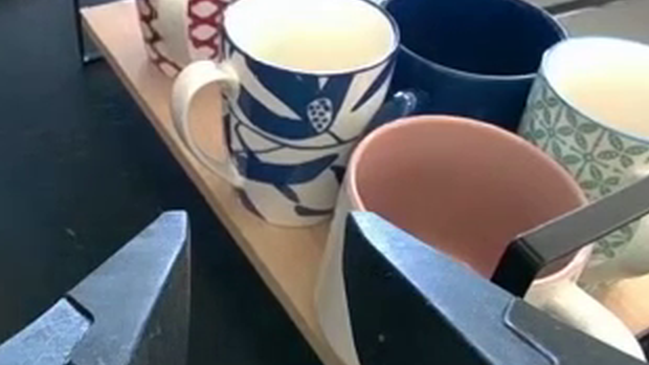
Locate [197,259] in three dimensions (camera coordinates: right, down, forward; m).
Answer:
(-0.075, 0.045, 0.399)

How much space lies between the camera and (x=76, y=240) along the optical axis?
1.295ft

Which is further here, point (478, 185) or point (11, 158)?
point (11, 158)

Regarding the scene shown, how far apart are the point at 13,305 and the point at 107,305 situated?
1.059 ft

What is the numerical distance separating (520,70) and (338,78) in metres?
0.154

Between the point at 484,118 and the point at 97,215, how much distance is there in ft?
0.768

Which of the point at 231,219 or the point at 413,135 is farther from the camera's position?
the point at 231,219

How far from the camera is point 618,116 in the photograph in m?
0.303

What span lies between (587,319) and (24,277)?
283mm

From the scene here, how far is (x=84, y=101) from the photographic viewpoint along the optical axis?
0.492 meters

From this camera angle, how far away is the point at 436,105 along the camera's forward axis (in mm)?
344

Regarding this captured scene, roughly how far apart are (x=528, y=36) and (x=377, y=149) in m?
0.159

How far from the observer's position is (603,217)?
199 mm

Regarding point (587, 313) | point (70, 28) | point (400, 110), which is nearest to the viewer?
point (587, 313)

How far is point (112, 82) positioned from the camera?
0.515 meters

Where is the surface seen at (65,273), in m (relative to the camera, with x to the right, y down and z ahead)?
(-0.148, 0.052, 0.376)

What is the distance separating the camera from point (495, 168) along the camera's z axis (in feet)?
0.984

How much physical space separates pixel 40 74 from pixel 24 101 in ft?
0.120

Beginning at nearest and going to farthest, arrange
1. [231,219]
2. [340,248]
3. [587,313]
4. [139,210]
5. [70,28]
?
[587,313], [340,248], [231,219], [139,210], [70,28]

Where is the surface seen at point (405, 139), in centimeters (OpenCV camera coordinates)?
(3.3, -1.8, 29.4)

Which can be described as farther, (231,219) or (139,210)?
(139,210)

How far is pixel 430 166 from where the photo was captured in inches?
11.98

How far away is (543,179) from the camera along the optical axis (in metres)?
0.289
